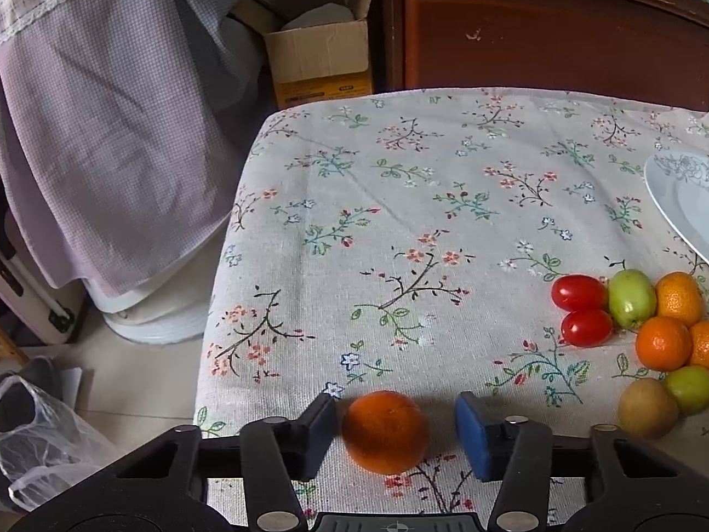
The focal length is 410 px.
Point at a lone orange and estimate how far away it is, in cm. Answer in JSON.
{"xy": [386, 438], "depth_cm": 13.8}
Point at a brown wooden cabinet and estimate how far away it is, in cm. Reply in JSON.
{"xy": [552, 29], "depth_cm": 31.2}
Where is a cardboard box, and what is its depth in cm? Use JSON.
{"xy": [316, 52], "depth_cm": 42.1}
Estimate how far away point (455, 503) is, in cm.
14.3
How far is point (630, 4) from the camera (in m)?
0.279
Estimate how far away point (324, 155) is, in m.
0.300
